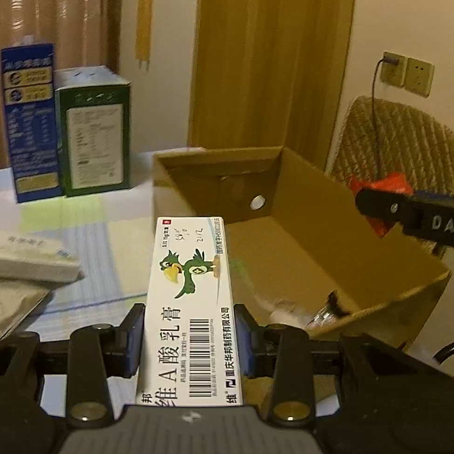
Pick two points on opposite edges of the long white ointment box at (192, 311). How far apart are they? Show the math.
Actual size ≈ 3.5 cm
Edge pixels: (146, 311), (233, 311)
Size in the image = 233 - 146 = 87 px
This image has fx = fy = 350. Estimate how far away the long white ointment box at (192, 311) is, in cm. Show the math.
Distance from the camera = focal length · actual size / size in the image = 350 · 3.5 / 87 = 14.1 cm
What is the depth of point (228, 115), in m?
0.82
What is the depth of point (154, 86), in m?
0.98
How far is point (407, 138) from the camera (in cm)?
70.6
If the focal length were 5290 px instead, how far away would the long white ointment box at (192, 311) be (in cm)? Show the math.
Distance from the camera = focal length · actual size / size in the image = 5290 · 3.5 / 87 = 212.8 cm
